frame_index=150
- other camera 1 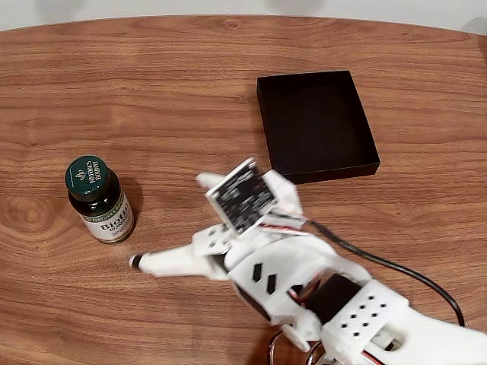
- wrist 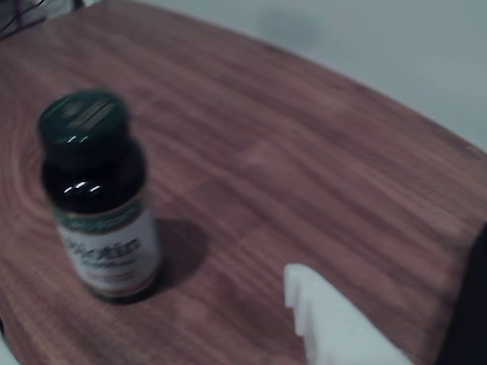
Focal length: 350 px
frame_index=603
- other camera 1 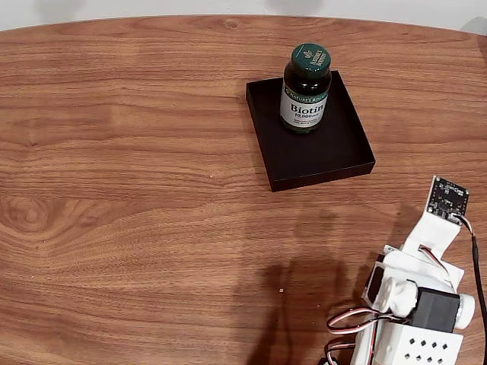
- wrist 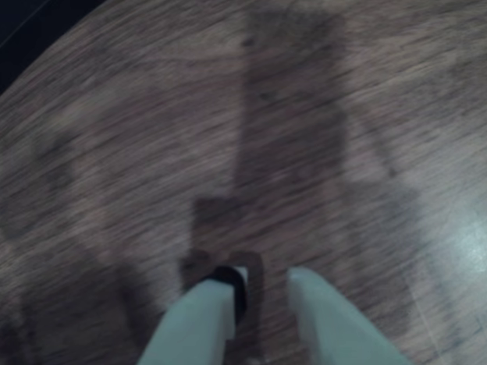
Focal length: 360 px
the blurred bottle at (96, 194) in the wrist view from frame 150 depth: 18.6 centimetres
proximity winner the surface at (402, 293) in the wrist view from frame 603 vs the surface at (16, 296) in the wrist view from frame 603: The surface at (402, 293) in the wrist view from frame 603
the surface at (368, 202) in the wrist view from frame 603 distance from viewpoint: 15.2 centimetres
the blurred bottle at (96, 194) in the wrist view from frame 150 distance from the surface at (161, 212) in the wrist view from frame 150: 13.7 centimetres
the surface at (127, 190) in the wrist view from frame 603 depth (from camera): 16.9 centimetres
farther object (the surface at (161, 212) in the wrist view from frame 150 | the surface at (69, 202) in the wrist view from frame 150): The surface at (161, 212) in the wrist view from frame 150
